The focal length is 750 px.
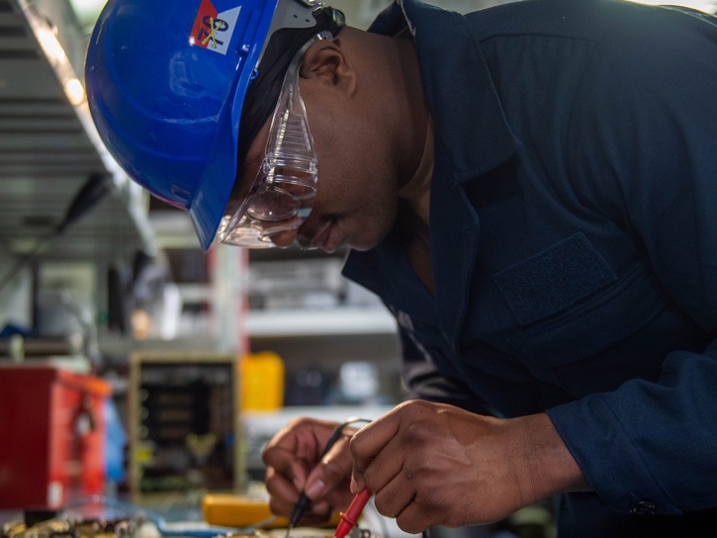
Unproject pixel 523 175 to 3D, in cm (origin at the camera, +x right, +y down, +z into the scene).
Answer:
(19, -11, 90)

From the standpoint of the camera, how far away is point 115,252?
235cm

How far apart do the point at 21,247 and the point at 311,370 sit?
5.24 ft

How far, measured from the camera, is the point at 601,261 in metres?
0.87

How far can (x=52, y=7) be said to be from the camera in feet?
3.51

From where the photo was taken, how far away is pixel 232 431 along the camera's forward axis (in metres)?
2.22

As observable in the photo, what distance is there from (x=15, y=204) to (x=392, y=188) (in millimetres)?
1192

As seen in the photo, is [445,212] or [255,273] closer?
[445,212]

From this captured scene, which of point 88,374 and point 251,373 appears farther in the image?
point 251,373

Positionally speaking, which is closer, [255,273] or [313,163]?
[313,163]

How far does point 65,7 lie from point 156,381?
132cm

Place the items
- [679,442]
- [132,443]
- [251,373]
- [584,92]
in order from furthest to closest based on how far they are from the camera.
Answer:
1. [251,373]
2. [132,443]
3. [584,92]
4. [679,442]

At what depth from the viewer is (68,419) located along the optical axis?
173 cm

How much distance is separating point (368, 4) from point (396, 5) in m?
0.98

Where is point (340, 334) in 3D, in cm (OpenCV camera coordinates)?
(-8, 30, 347)

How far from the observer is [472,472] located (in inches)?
28.6

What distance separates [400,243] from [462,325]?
23 cm

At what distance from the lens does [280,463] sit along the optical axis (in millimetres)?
1133

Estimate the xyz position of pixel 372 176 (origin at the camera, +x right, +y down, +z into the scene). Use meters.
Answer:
(0.02, -0.12, 0.98)

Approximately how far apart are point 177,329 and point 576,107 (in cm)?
264

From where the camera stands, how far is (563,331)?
2.98ft

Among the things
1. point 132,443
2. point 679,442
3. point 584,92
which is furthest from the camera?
point 132,443

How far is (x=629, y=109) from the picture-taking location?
2.63ft
